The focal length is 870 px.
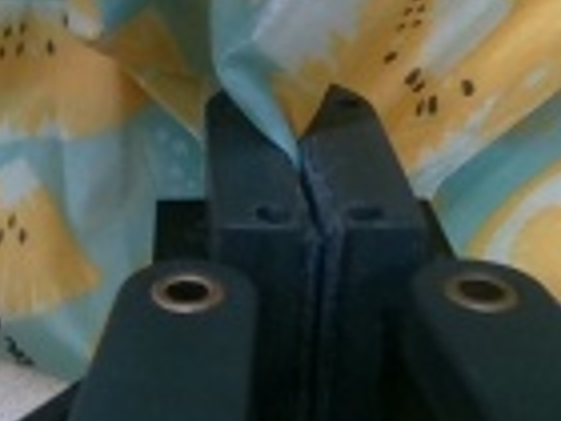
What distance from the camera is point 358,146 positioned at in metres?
0.09

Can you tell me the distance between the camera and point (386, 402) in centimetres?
8.6

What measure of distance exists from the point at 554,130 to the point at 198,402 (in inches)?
3.35

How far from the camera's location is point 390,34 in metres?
0.11

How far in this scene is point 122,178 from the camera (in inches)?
4.61

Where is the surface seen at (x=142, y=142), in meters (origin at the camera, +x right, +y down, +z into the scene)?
(-0.019, -0.009, 0.116)

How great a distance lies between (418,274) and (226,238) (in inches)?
0.68

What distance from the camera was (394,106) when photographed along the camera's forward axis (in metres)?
0.11

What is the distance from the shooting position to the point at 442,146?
11.5cm

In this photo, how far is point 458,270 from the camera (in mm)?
78

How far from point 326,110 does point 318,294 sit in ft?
0.09

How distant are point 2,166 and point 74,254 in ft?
0.05

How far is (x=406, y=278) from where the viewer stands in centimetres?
8.1

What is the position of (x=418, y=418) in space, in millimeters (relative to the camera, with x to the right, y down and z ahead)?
(12, 18, 79)

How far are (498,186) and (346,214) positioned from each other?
5.1cm

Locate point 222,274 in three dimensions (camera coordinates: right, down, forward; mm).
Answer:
(-5, 5, 76)

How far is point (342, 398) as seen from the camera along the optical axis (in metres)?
0.09
